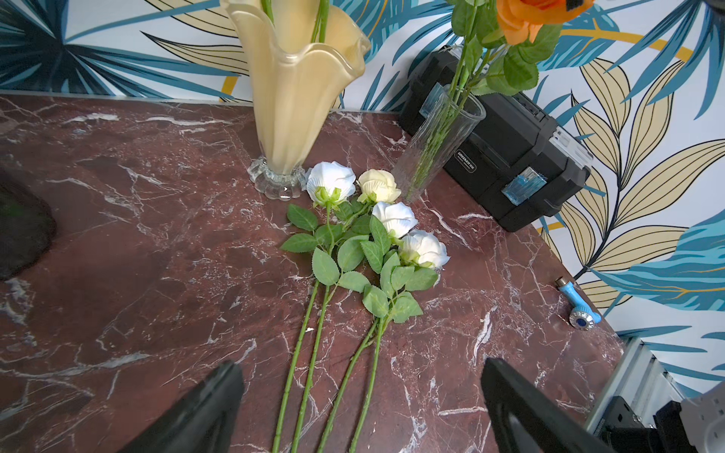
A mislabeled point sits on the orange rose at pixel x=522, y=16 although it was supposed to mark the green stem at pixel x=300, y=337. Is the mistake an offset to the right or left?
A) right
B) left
A) right
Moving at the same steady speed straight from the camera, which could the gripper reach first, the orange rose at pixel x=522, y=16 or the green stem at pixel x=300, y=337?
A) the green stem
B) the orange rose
B) the orange rose
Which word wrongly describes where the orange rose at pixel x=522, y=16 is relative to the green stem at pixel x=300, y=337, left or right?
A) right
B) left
B) left
